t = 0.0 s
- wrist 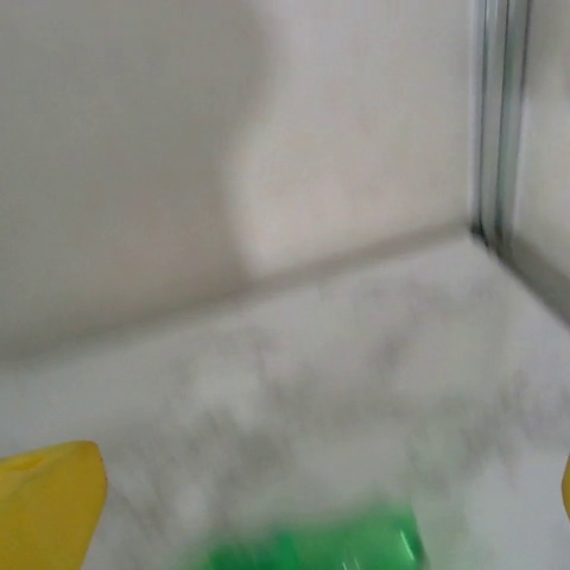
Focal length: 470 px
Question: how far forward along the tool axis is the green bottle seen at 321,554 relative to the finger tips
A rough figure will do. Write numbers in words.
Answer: Eleven centimetres.

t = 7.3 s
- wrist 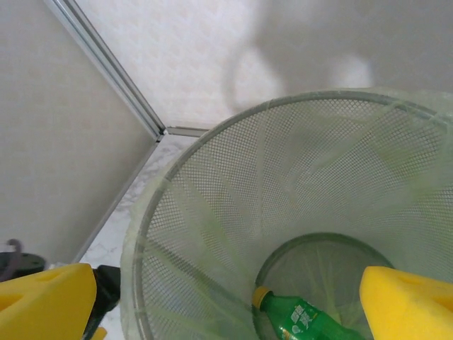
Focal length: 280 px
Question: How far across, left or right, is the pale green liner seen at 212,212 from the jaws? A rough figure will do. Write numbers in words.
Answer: Left by two centimetres.

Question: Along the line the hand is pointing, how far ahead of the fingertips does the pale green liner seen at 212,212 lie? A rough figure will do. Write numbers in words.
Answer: Twenty centimetres.

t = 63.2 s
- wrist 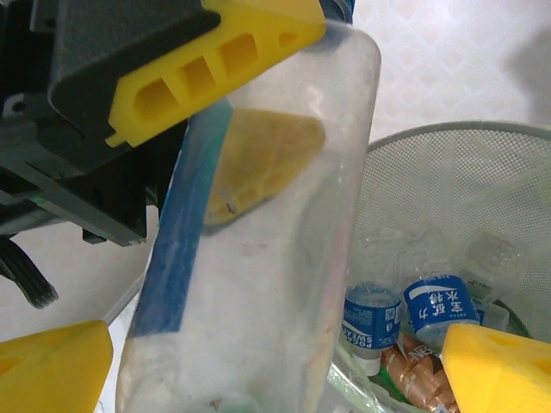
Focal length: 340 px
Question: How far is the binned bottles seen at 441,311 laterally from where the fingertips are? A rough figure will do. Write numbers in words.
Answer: Right by sixteen centimetres.

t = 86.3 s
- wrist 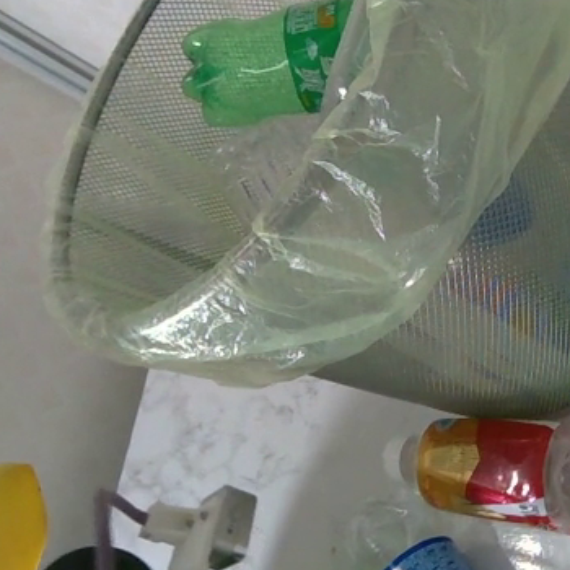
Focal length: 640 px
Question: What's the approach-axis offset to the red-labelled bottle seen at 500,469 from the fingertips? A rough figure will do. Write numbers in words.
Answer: Twenty centimetres.

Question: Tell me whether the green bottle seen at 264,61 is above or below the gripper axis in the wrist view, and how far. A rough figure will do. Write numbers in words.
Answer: Up by two centimetres.

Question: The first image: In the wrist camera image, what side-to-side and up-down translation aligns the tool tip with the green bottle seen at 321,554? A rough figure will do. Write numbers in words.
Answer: Left by one centimetre / down by eighteen centimetres.

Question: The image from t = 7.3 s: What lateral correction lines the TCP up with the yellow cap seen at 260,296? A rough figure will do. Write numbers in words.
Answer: Right by five centimetres.

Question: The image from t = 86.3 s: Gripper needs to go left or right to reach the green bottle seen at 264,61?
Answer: Left.

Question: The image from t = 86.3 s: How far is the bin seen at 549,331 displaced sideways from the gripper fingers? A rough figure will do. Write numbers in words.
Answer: Right by nine centimetres.

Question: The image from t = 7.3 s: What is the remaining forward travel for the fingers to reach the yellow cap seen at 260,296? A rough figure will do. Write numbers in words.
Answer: Twenty-two centimetres.

